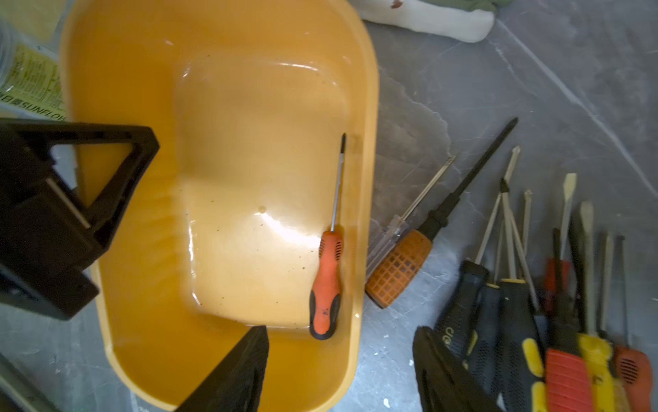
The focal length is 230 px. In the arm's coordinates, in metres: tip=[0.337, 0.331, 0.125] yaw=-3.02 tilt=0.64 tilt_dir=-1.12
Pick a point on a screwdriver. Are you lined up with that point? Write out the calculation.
Screwdriver: pixel (398, 268)
Going straight down, the gripper lands at: (350, 309)
Gap right in the image ≈ 0.030 m
Gap up in the image ≈ 0.018 m
Image right, in the arm's axes = (cos(yaw), sin(yaw)) = (cos(-3.02), sin(-3.02)) = (-0.993, -0.121)
Image up, in the arm's axes = (-sin(yaw), cos(yaw)) = (0.121, -0.993)
Move = gap right × image right + gap up × image up = 0.030 × (-0.993, -0.121) + 0.018 × (0.121, -0.993) = (-0.028, -0.022) m
Target = tip + move = (0.337, 0.331) + (-0.028, -0.022) = (0.309, 0.309) m
Distance to move = √((-0.028)² + (-0.022)²) = 0.036 m
Lined up (within 0.02 m)? 0.036 ≥ 0.02, so no
